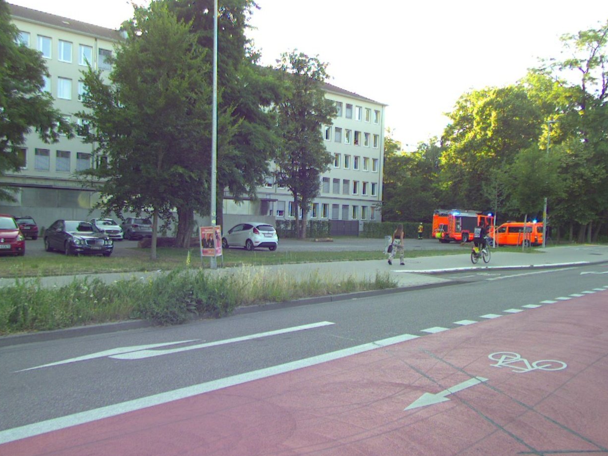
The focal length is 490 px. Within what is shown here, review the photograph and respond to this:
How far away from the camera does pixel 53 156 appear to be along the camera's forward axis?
137 ft

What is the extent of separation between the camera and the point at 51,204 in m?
33.4

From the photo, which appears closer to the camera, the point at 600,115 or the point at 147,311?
the point at 147,311

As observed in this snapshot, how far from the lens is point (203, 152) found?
16.2 m

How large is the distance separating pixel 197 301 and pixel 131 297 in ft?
3.75

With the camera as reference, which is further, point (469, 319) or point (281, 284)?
point (281, 284)

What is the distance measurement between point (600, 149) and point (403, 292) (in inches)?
1763

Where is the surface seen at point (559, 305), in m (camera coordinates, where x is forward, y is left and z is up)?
(10.63, -5.15, -1.51)

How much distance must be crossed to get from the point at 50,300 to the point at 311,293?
550cm

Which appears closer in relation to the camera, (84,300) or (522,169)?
(84,300)

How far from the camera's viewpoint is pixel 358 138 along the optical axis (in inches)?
2641

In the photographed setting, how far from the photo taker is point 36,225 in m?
28.2

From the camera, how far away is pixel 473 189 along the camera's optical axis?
216 ft

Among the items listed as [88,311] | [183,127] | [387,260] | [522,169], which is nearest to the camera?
[88,311]

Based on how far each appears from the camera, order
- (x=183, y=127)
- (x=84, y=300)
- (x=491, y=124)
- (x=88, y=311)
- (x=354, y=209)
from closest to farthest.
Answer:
(x=88, y=311) → (x=84, y=300) → (x=183, y=127) → (x=491, y=124) → (x=354, y=209)

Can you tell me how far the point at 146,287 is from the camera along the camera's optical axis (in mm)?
8232

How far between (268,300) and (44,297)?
4182mm

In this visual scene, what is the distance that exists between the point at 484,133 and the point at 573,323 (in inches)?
2261

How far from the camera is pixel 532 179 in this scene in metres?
31.5

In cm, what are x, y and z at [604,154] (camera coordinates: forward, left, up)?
(5039, -2833, 667)

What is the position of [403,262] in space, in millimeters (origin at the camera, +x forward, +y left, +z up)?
(19555, -3799, -1276)

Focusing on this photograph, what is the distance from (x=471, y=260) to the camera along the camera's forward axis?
869 inches

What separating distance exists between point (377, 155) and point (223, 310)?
62.4 m
